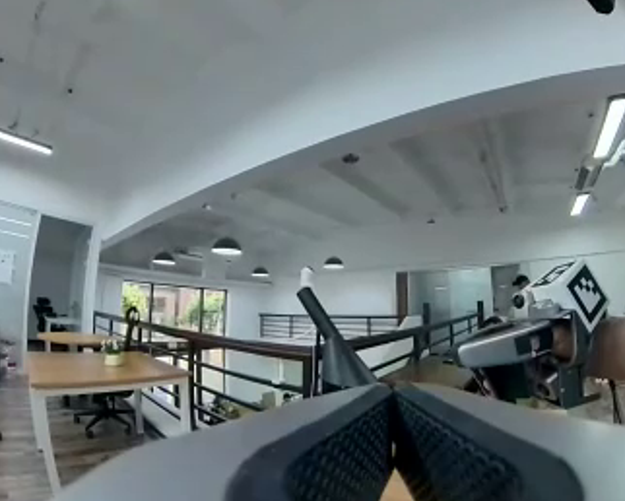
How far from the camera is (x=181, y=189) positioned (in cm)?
281.7

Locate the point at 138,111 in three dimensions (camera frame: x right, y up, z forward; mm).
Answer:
(-2444, 1824, 3665)

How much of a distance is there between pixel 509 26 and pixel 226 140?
7.316 ft

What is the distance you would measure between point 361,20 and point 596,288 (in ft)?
7.248

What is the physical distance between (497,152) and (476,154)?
32.6cm

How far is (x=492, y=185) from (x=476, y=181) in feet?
1.081

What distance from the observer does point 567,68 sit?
0.805 meters

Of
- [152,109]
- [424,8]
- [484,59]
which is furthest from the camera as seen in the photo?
[152,109]

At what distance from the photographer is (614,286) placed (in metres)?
3.949

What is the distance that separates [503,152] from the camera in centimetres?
356.6

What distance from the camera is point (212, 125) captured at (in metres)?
2.717

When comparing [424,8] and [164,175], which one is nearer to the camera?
[424,8]

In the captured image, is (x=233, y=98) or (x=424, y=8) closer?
(x=424, y=8)

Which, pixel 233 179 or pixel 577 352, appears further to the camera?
pixel 233 179

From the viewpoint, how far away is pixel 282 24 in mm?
2293

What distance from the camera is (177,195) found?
284.6cm

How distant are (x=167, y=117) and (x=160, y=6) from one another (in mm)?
1714

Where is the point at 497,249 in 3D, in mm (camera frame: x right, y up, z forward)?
(3972, -10, 5469)

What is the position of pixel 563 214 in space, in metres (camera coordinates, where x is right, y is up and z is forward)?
(5.313, 0.748, 4.738)

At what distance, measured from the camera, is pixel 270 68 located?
7.460 ft

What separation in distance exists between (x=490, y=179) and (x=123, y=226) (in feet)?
19.004

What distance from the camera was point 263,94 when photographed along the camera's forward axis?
7.379 feet

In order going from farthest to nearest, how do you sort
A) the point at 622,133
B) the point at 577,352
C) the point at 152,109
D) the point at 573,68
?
the point at 152,109, the point at 622,133, the point at 573,68, the point at 577,352
